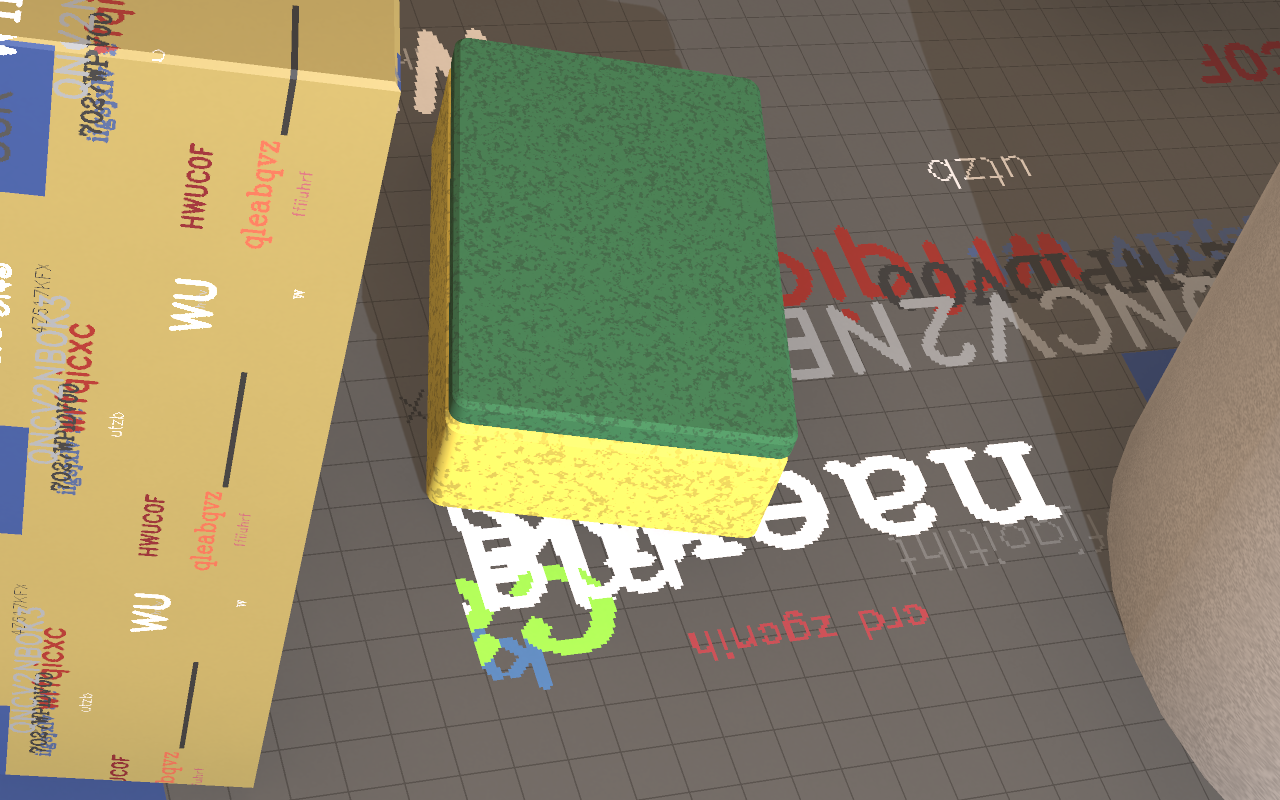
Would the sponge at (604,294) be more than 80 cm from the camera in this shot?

No.

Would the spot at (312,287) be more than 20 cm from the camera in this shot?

Yes.

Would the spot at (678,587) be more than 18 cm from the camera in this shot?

Yes.

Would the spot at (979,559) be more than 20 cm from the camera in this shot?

Yes.

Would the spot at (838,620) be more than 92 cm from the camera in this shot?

No.

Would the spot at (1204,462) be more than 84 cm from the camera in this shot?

No.

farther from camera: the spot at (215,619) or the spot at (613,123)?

The spot at (613,123).

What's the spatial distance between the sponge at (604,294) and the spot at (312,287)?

14.5 cm.

